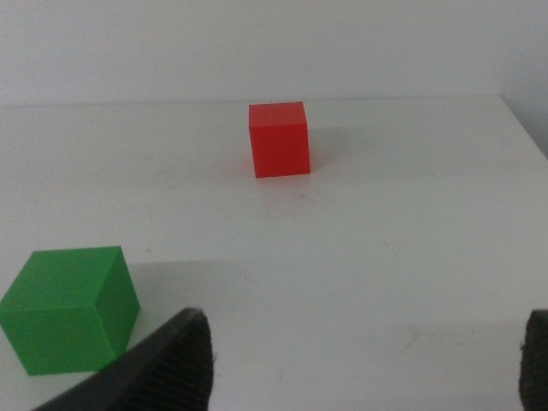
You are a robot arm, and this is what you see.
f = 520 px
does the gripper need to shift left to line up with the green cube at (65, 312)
yes

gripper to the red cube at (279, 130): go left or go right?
left

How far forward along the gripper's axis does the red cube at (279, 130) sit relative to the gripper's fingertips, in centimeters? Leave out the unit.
35.0

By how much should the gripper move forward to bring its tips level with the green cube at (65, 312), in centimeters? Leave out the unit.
13.5

